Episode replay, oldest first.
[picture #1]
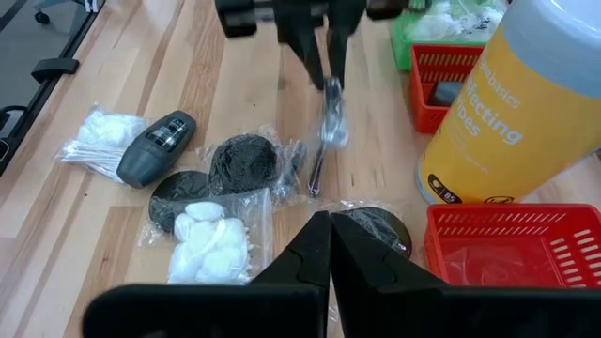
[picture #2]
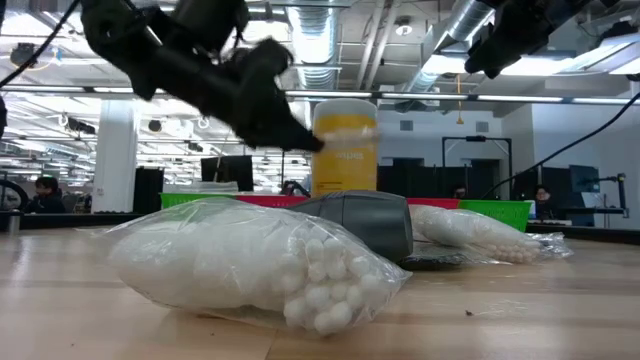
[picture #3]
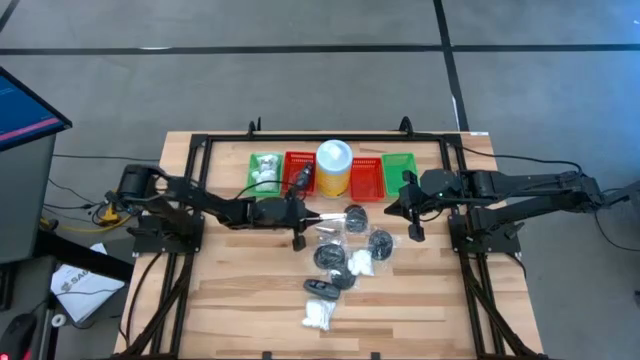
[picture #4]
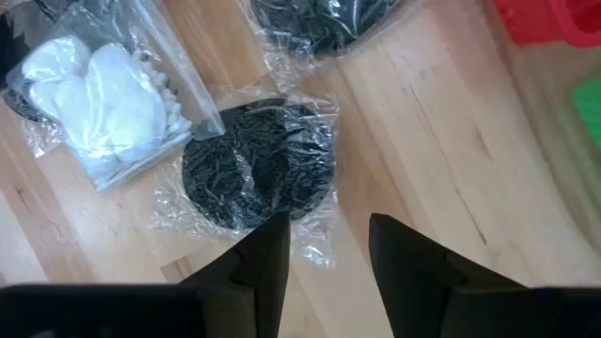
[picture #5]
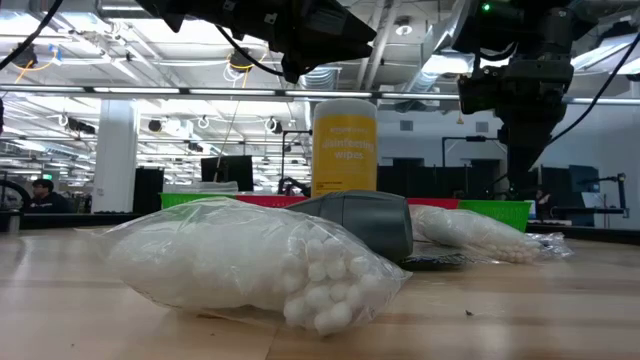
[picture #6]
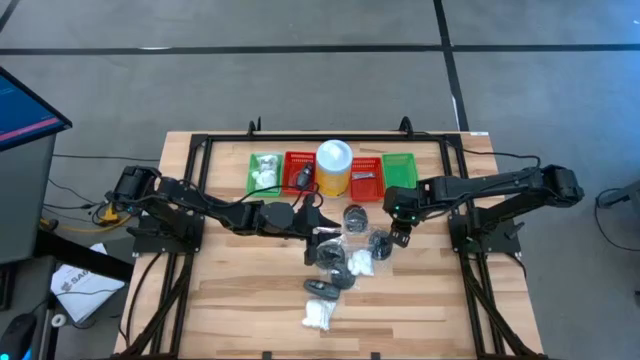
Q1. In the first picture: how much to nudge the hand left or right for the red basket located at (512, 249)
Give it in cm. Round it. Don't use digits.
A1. Right: twenty centimetres

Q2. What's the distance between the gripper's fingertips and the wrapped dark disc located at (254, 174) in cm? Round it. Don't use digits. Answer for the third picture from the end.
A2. Eight centimetres

